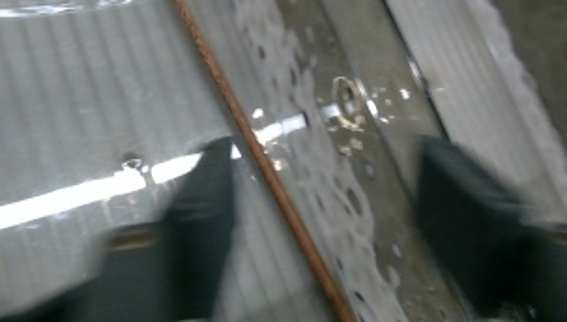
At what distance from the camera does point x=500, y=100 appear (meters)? 0.276 meters
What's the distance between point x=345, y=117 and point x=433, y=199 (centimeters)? 7.4 centimeters
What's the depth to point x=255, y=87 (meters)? 0.212 meters
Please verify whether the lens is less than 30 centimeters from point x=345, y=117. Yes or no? Yes
